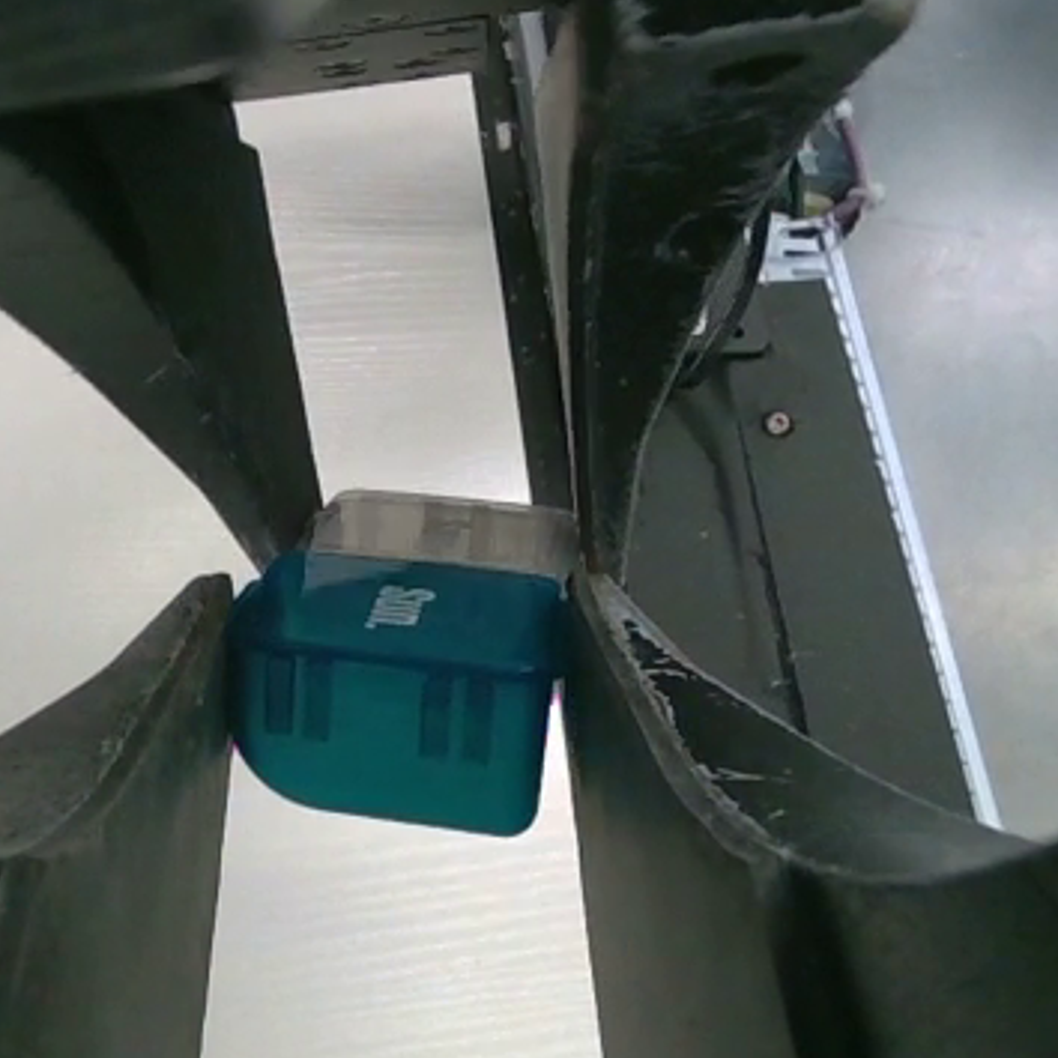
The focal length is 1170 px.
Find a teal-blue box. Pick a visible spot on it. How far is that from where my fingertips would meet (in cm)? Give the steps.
Where the fingertips would meet: pixel (408, 602), depth: about 14.9 cm
Teal-blue box: pixel (396, 679), depth: about 14.1 cm
Ahead = object depth - fingertip depth = 14.1 - 14.9 = -0.8 cm
Right of the fingertips: about -0.1 cm
Down from the fingertips: about 0.8 cm
Distance = sqrt(ahead^2 + right^2 + down^2) = sqrt((-0.8)^2 + (-0.1)^2 + 0.8^2) = 1.1 cm
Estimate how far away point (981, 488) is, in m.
0.481
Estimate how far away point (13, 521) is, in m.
0.408
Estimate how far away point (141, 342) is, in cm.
12.8
